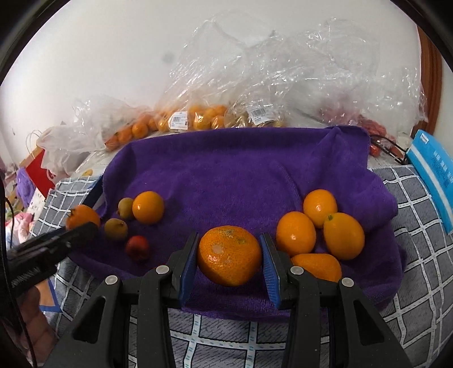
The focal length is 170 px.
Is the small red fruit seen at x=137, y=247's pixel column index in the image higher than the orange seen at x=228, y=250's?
no

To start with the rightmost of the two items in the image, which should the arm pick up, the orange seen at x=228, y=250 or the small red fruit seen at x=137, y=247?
the orange

